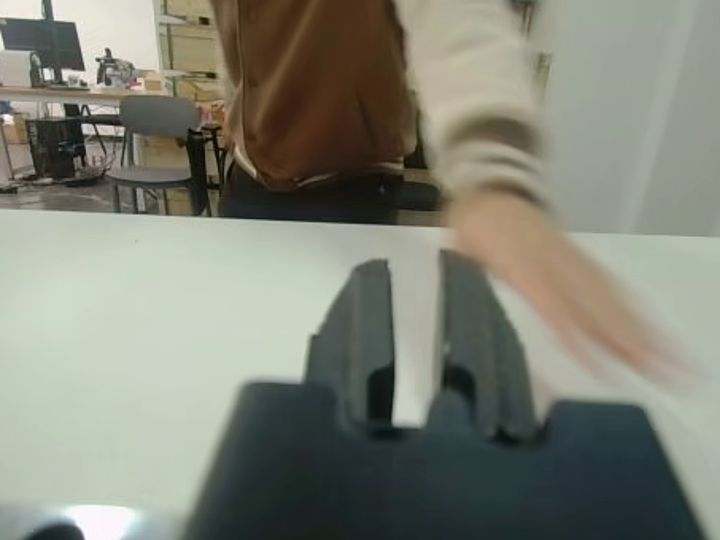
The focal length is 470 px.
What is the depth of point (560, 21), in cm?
245.4
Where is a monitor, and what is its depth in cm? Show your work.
Location: (21, 34)
Endpoints: (3, 41), (80, 46)
Size in pixels = sqrt((80 - 3)^2 + (46 - 41)^2) = 77 px
Actual size: about 49.1 cm
Depth = focal length * actual size / size in pixels = 470 * 49.1 / 77 = 299.7 cm
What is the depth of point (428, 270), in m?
0.49
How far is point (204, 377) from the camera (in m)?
0.30
